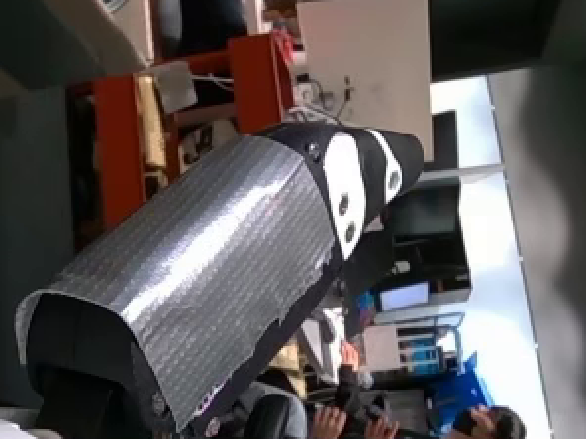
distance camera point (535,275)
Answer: 5.58 meters
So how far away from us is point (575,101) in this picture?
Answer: 5.85 meters
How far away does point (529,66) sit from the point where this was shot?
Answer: 5.95 meters
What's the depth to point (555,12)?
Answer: 5.57 meters
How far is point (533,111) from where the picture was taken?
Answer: 5.86 meters
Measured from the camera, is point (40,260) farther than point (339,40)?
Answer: no
